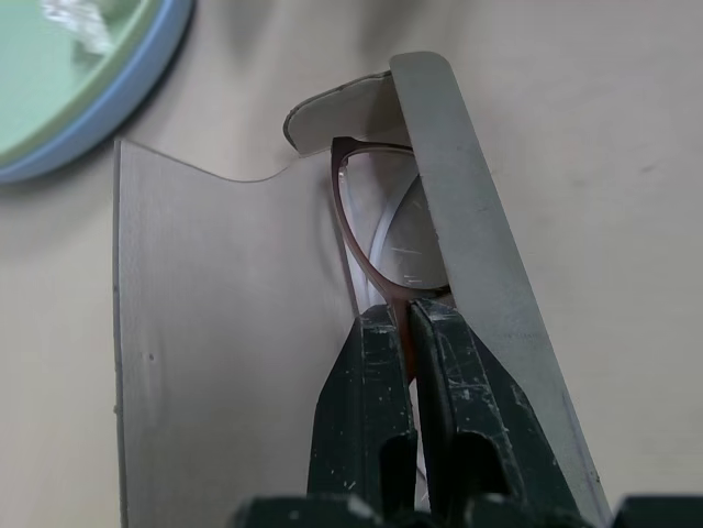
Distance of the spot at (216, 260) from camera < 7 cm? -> No.
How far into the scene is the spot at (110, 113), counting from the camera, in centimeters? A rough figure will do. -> 19 cm.
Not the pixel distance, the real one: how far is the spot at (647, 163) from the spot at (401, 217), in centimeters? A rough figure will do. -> 7 cm.
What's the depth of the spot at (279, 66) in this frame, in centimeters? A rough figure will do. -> 18 cm.
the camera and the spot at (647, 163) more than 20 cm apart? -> No.
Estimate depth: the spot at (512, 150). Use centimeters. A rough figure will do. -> 14 cm.
